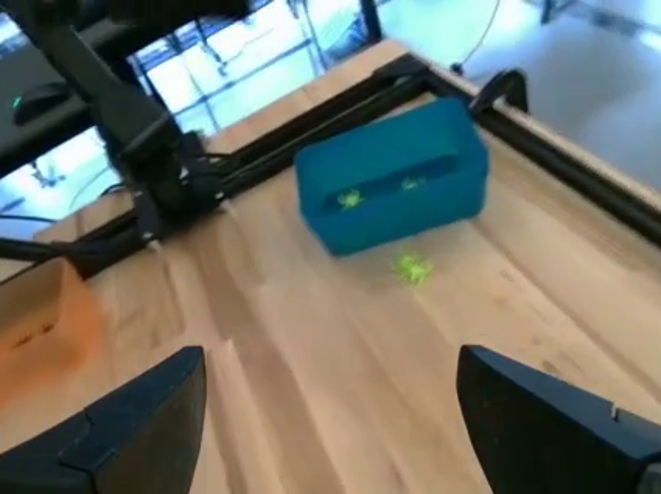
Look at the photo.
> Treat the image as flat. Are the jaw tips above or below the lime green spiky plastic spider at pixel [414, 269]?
below
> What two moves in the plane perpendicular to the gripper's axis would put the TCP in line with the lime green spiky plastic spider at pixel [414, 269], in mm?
108 millimeters right; 108 millimeters down
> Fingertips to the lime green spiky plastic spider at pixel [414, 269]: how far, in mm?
398 millimeters
